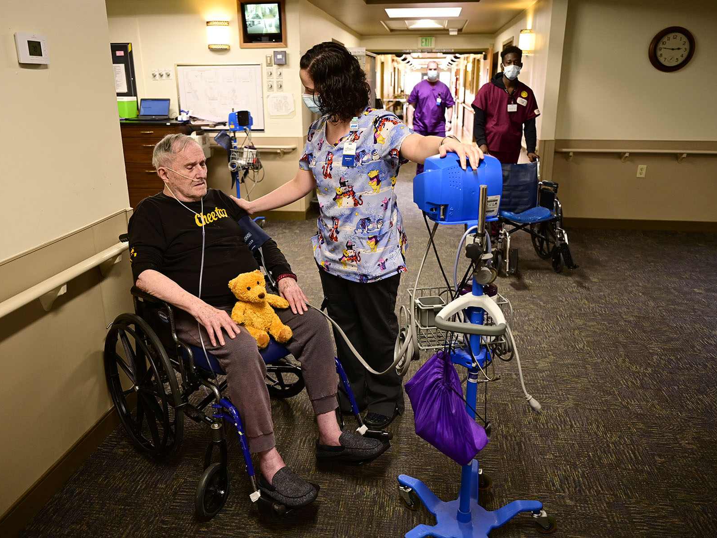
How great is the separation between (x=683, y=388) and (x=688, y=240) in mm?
2913

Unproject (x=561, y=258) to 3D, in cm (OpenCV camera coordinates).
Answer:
(148, -7, 395)

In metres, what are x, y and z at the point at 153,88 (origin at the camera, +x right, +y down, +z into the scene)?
(-1.97, -1.73, 5.30)

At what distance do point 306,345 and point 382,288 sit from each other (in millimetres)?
338

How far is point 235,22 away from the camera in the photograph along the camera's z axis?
5014 millimetres

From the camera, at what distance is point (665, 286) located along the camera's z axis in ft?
12.2

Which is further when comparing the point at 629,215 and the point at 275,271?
the point at 629,215

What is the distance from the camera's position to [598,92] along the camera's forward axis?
16.1ft

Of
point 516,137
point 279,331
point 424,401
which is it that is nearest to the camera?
point 424,401

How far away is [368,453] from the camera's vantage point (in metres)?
1.88

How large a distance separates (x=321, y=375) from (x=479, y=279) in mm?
738

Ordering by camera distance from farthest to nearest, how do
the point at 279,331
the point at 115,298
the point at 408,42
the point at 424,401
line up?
1. the point at 408,42
2. the point at 115,298
3. the point at 279,331
4. the point at 424,401

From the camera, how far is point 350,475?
75.9 inches

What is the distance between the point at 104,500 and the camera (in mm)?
1813

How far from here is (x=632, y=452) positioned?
6.63ft

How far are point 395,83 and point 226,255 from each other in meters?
14.7

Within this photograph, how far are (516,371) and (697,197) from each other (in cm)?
365

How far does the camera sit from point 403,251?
200 cm

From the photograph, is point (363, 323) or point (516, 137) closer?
point (363, 323)

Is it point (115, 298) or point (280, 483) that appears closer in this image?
point (280, 483)

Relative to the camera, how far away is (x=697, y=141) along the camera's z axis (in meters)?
4.91

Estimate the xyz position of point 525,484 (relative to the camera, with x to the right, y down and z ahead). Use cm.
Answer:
(58, 74, 187)

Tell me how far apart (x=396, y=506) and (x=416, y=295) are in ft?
5.61
